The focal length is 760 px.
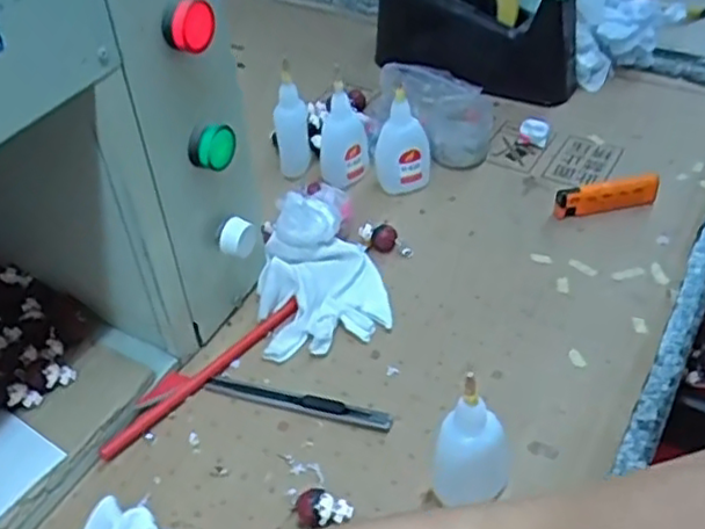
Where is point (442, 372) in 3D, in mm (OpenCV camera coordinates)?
(59, 71, 496)

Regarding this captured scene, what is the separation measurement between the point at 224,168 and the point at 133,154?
6.6cm

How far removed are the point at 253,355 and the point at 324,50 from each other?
593mm

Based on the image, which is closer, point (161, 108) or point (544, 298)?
point (161, 108)

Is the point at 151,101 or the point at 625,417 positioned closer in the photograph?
the point at 151,101

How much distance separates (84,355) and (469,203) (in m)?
0.322

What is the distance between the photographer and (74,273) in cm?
52.3

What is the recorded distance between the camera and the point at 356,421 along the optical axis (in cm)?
46.9

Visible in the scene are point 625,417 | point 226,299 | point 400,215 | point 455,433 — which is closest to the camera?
point 455,433

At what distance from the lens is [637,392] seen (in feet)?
1.599

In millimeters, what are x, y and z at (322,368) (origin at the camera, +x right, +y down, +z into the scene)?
(-20, 69, 505)

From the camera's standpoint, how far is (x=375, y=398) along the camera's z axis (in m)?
0.489

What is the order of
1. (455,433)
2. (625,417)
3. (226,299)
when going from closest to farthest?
(455,433), (625,417), (226,299)

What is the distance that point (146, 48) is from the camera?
1.286 ft

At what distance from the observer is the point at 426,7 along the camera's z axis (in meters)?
0.780

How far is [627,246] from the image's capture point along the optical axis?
1.858 ft

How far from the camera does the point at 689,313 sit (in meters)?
0.535

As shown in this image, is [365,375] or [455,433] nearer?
[455,433]

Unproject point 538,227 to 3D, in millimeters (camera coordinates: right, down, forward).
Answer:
(146, -29, 599)

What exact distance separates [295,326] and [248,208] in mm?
87

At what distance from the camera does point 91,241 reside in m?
0.514

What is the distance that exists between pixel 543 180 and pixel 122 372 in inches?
14.68

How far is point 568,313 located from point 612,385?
6.1cm
